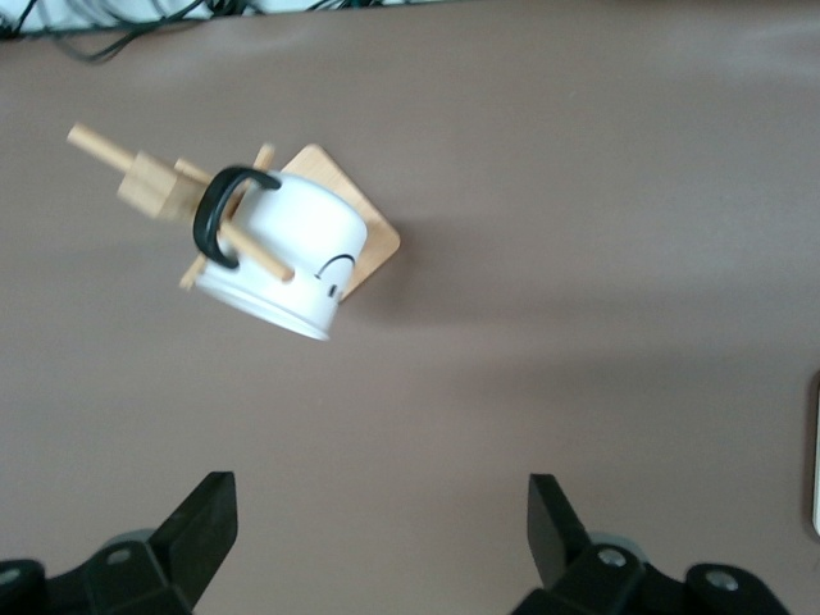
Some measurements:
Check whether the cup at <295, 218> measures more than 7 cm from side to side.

Yep.

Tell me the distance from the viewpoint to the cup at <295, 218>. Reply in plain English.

The range from the camera to the cup at <295, 218> is 30.3 cm.

